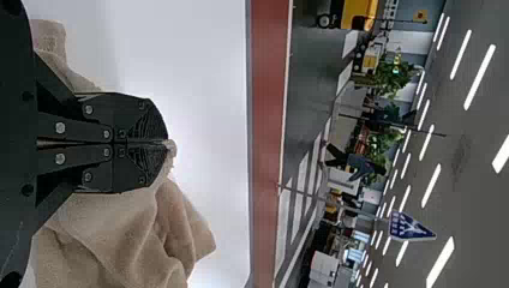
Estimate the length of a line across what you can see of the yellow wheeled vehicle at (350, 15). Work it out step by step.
Real size: about 74.5 cm
Edge pixels: (319, 15), (376, 15)
Apparent size = 376 - 319 = 57 px
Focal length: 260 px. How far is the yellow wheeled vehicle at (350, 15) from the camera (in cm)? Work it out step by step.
Depth = focal length * real size / apparent size = 260 * 74.5 / 57 = 339.8 cm
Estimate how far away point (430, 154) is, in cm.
734.0
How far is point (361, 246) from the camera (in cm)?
1128.4
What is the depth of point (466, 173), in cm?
450.4
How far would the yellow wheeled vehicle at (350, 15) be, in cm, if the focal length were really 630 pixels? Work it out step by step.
Depth = focal length * real size / apparent size = 630 * 74.5 / 57 = 823.4 cm
